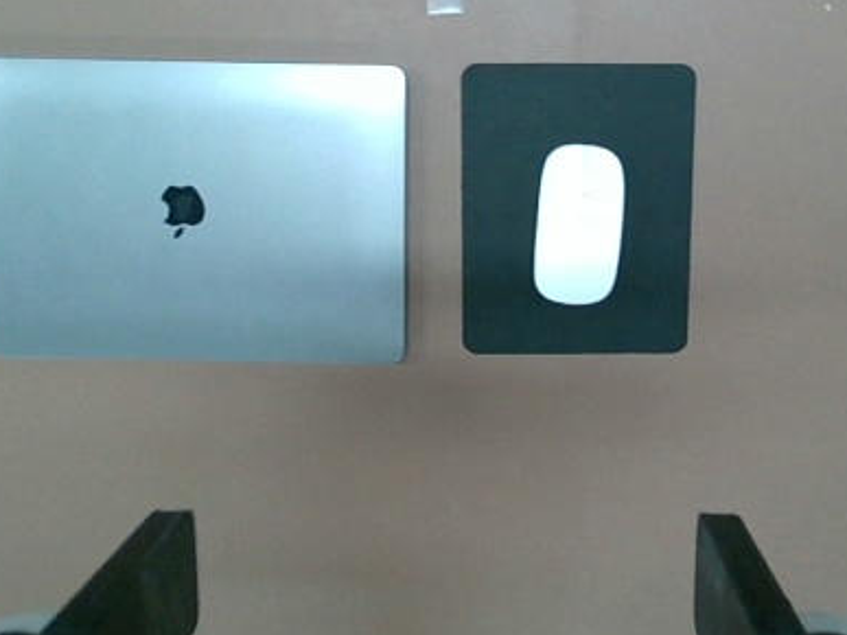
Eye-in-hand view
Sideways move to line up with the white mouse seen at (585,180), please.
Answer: Looks like 0.069 metres to the right.
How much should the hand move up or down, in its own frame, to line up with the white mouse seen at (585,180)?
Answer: That's 0.047 metres up, gripper frame.
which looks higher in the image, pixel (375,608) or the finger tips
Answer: In the image, the finger tips appear higher than pixel (375,608).
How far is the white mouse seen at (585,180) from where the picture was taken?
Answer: It's roughly 0.598 metres from the lens.
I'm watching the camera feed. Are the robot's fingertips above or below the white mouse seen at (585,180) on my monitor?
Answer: The robot's fingertips appear below the white mouse seen at (585,180) in the picture.
